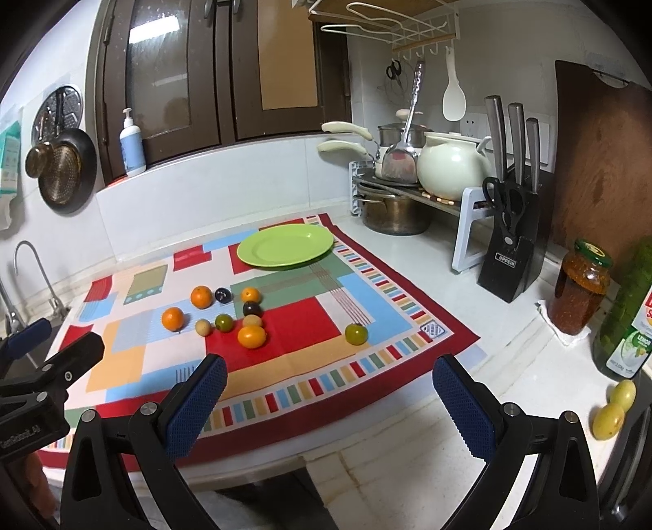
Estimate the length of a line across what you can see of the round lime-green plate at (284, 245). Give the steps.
Actual size: about 21.9 cm
Edge pixels: (236, 253), (333, 237)
Size in the image = sqrt((333 - 236)^2 + (253 - 237)^2) = 98 px
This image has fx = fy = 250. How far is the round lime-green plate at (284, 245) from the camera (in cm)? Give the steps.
Distance = focal length * actual size / size in the image = 250 * 21.9 / 98 = 55.9 cm
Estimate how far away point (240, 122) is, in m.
0.550
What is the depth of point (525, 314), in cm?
33.1
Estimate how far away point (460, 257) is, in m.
0.410
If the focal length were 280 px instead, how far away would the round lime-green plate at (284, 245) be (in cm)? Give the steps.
Distance = focal length * actual size / size in the image = 280 * 21.9 / 98 = 62.6 cm
